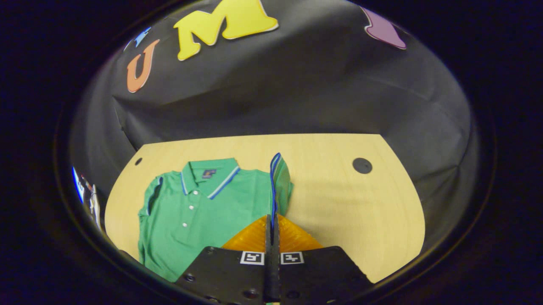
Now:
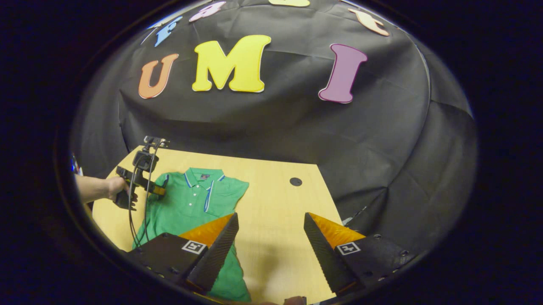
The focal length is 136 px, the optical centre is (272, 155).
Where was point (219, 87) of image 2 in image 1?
[211, 43]
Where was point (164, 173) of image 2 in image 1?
[158, 175]
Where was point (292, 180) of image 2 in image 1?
[356, 163]
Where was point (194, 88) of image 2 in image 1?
[180, 57]
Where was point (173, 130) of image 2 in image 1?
[174, 117]
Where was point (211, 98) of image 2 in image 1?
[203, 60]
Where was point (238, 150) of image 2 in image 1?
[262, 124]
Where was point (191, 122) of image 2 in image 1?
[188, 99]
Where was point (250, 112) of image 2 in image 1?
[267, 59]
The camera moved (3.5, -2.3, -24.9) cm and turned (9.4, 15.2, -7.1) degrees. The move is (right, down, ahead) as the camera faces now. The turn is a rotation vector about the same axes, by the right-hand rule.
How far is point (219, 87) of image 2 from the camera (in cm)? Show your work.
In image 1: (211, 43)
Lens distortion: too large to triangulate
Estimated depth ≈ 47.4 cm
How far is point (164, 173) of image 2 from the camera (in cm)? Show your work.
In image 1: (158, 175)
Lens distortion: too large to triangulate
Estimated depth ≈ 44.9 cm
